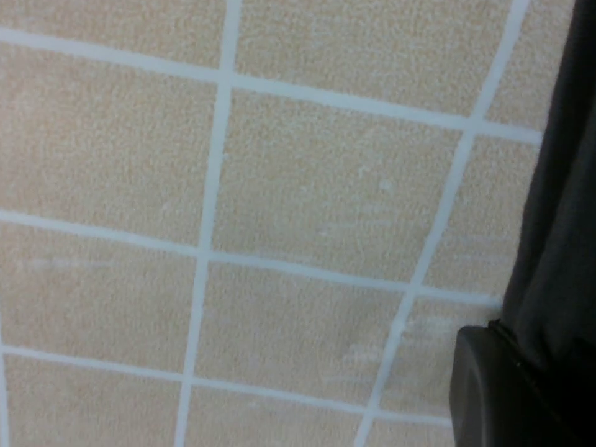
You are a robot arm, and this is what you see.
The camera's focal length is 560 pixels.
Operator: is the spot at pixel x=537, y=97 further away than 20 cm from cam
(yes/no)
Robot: No
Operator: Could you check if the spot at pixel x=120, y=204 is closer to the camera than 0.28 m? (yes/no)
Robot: Yes
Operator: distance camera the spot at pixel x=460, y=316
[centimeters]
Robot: I'd say 12.9 cm.
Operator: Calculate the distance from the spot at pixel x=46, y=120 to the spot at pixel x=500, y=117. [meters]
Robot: Approximately 0.087 m.
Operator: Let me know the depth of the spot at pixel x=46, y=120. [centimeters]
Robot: 10.9 cm or so.
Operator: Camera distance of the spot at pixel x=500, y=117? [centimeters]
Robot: About 10.8 cm.
